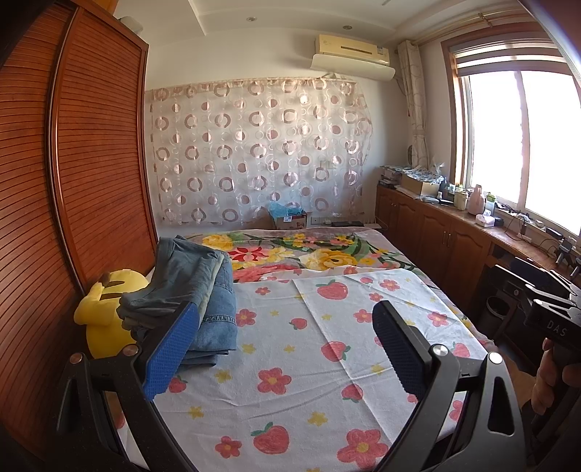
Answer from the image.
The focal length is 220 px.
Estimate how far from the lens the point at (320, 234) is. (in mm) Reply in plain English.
From where the picture was taken, the point at (320, 234) is about 1510 mm away.
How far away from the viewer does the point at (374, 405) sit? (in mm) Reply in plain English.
The distance from the camera to the point at (374, 405) is 237 mm.
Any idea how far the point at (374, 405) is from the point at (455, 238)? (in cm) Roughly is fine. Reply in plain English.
Straight-line distance, the point at (374, 405) to the point at (455, 238): 146 cm.
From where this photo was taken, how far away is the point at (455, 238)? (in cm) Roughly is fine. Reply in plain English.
From the viewpoint of this photo, the point at (455, 238) is 122 cm away.
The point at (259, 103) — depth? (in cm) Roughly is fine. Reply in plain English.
The point at (259, 103) lies at roughly 177 cm from the camera.
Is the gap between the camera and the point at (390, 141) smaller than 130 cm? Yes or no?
no
